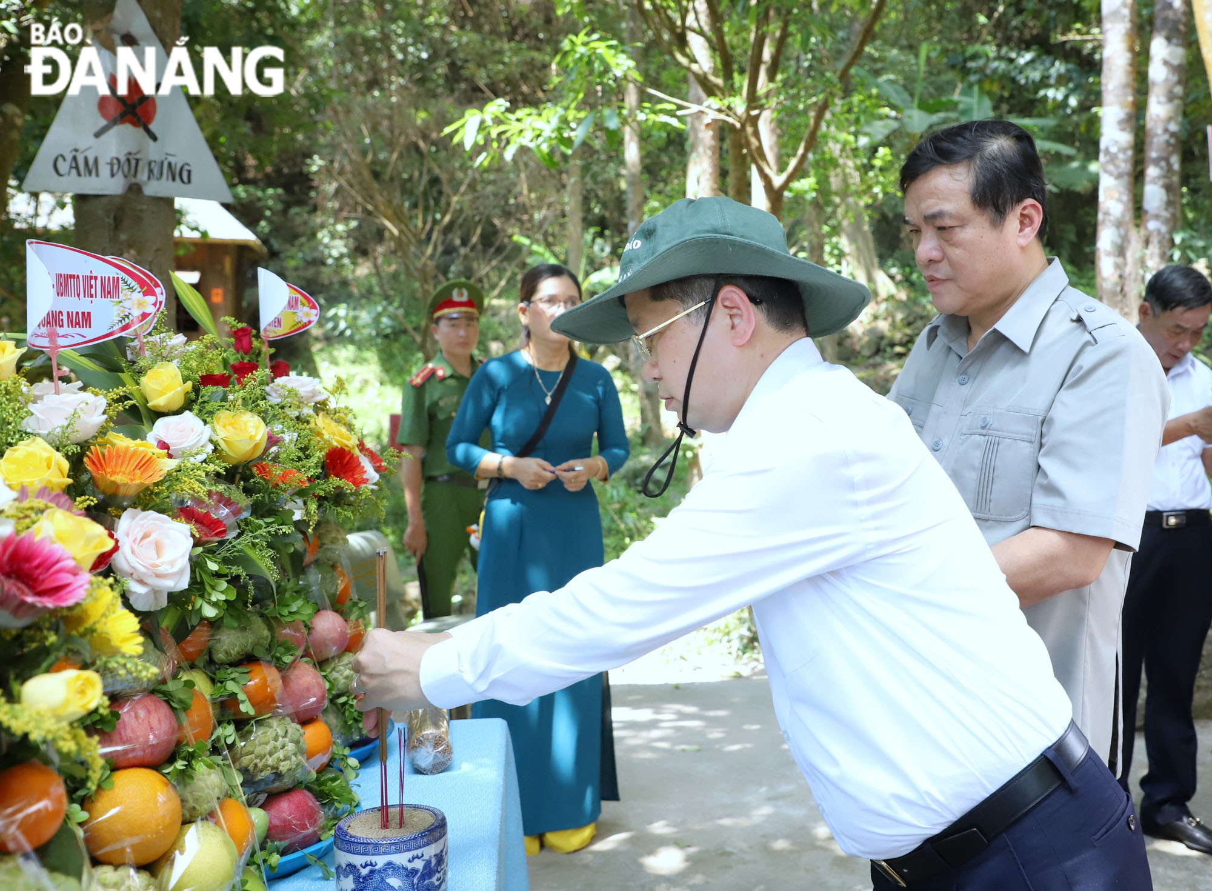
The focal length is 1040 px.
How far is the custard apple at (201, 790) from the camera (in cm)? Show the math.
Edges: (181, 804), (227, 785)
Actual size ≈ 6.1 cm
Size in pixels = √((227 − 181)² + (804 − 785)²) = 50 px
Distance from the camera = focal length × actual size ÷ size in pixels = 1040 × 6.1 ÷ 50 = 126.9 cm
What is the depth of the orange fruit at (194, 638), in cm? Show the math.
Edges: (211, 624), (180, 655)
Actual size ≈ 6.0 cm
Size in pixels = √((211 − 180)² + (655 − 624)²) = 44 px
Distance from the camera = focal length × actual size ÷ size in pixels = 1040 × 6.0 ÷ 44 = 141.8 cm
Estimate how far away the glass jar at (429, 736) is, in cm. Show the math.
Edges: (430, 707), (431, 774)
Actual size ≈ 12.8 cm
Size in pixels = √((431 − 430)² + (774 − 707)²) = 67 px
Distance from the camera = focal length × actual size ÷ size in pixels = 1040 × 12.8 ÷ 67 = 198.7 cm
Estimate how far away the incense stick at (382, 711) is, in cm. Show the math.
Edges: (380, 549), (384, 828)
Actual size ≈ 39.1 cm
Size in pixels = √((384 − 380)² + (828 − 549)²) = 279 px
Distance from the camera = focal length × actual size ÷ size in pixels = 1040 × 39.1 ÷ 279 = 145.7 cm
